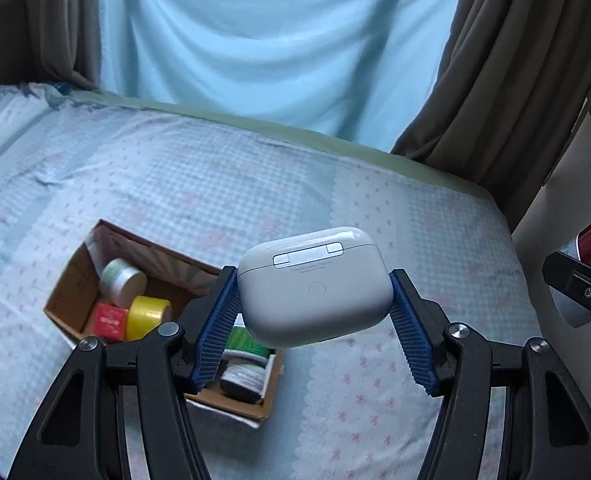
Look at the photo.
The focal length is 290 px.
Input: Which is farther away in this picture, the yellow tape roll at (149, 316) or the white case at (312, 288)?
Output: yellow tape roll
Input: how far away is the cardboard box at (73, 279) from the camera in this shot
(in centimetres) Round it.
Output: 33
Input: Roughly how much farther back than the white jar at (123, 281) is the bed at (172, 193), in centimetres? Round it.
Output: 20
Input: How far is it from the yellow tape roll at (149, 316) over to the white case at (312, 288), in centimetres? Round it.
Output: 30
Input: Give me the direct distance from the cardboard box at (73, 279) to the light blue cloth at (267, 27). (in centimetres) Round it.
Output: 86
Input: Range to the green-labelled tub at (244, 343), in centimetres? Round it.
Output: 35
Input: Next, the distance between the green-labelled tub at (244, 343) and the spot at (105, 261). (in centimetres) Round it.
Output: 26
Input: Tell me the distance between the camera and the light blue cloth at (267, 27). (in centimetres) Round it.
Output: 73
